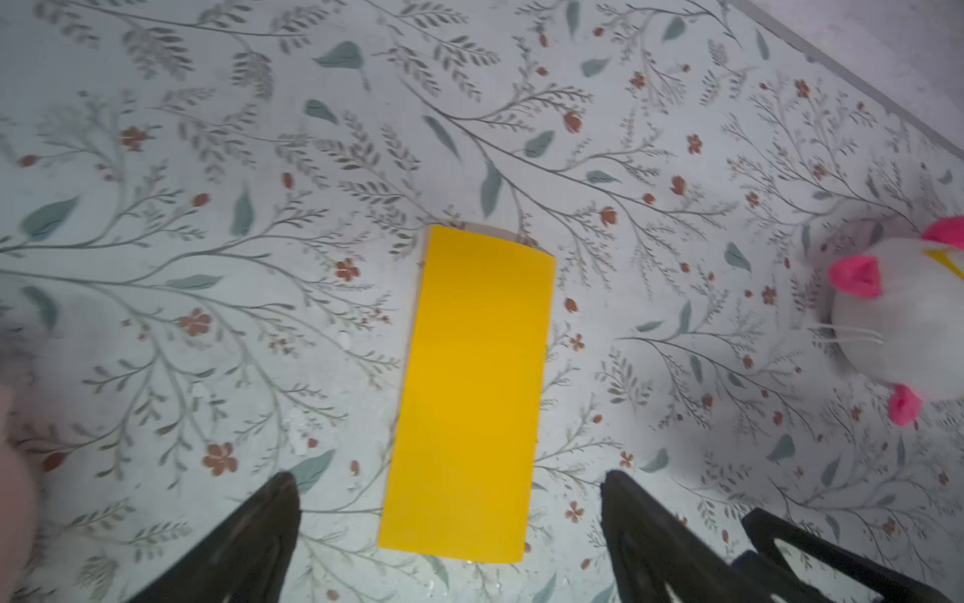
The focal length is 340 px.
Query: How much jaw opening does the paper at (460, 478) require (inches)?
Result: 3.8 inches
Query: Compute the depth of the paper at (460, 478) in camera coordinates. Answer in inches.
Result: 8.9 inches
